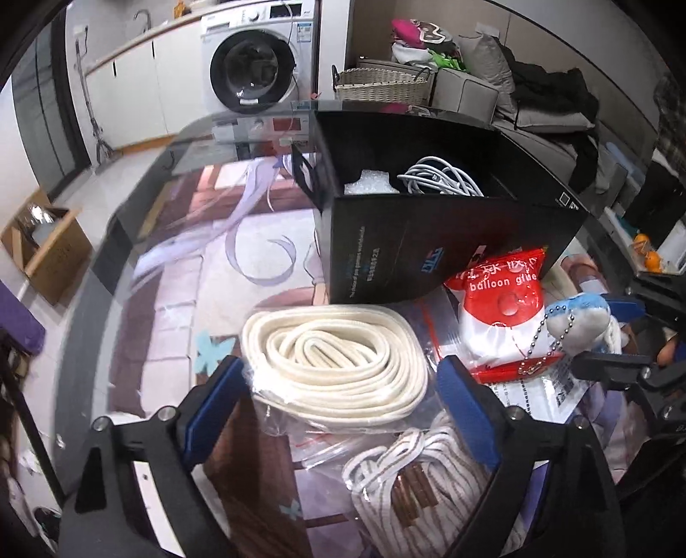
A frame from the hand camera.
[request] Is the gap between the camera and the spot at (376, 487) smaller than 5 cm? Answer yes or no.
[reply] no
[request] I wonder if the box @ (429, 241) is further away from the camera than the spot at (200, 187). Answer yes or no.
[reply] no
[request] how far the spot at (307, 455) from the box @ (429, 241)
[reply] 11.2 cm
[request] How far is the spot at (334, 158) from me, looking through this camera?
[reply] 18.3 cm
